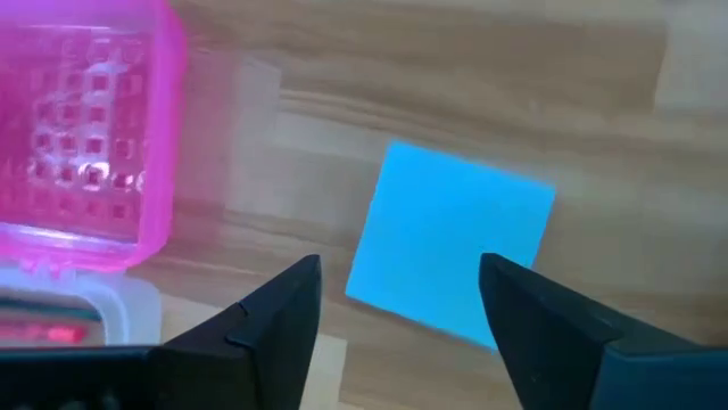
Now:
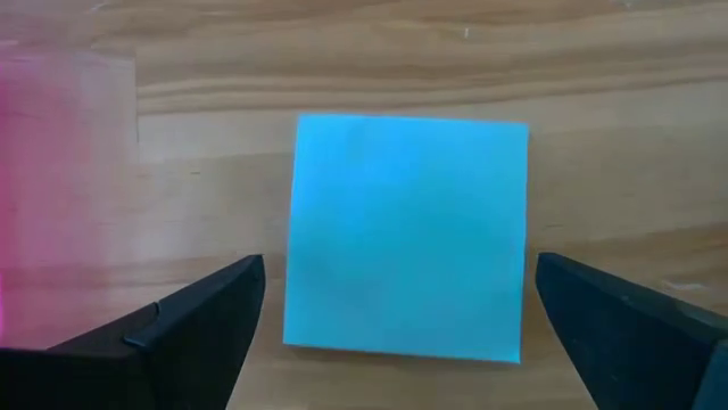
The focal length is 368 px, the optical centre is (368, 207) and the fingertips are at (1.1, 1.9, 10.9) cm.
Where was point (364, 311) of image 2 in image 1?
[404, 287]
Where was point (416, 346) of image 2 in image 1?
[432, 320]
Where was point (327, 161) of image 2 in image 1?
[403, 179]
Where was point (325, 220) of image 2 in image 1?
[394, 220]
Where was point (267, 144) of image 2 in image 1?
[364, 153]
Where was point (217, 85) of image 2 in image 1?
[337, 101]
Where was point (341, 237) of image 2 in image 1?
[402, 235]
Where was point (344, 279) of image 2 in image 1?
[397, 263]
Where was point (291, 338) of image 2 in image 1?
[350, 292]
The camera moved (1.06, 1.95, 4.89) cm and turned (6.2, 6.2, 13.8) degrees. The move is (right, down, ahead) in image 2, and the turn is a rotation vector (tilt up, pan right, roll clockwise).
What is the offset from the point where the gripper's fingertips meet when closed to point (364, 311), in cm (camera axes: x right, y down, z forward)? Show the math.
Match in image 1: (404, 287)
Lens distortion: small
Without the rotation = (404, 287) rotated by (-6.2, -6.2, -13.8) degrees = (388, 322)
Shift in x = 388 − 364 = 24 px
Pixels from centre = 388 − 368 = 20 px
Depth = (focal length × move right − pixels from centre × move ahead) / shift = (368 × 1.06 − 20 × 4.89) / 24 = (390.08 − 97.8) / 24 = 292.28 / 24 = 12.2 cm
Right of the camera = (x − centre x) × depth / focal length = (364 − 368) × 12.2 / 368 = -0.1 cm
Down from the camera = (y − centre y) × depth / focal length = (311 − 207) × 12.2 / 368 = 3.4 cm
Offset = (right, down, depth) − fingertips = (-0.1, 3.4, 12.2) − (1.1, 1.9, 10.9) = (-1.2, 1.5, 1.3) cm
Between the fingers? no
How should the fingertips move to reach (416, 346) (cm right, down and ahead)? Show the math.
Match in image 1: (432, 320)
Lens distortion: small, but the point shifts too little to triangulate reliably
Depth ≈ 11.6 cm
Right of the camera = (x − centre x) × depth / focal length = (416 − 368) × 11.6 / 368 = 1.5 cm
Down from the camera = (y − centre y) × depth / focal length = (346 − 207) × 11.6 / 368 = 4.4 cm
Offset = (right, down, depth) − fingertips = (1.5, 4.4, 11.6) − (1.1, 1.9, 10.9) = (0.4, 2.5, 0.7) cm
Between the fingers? no
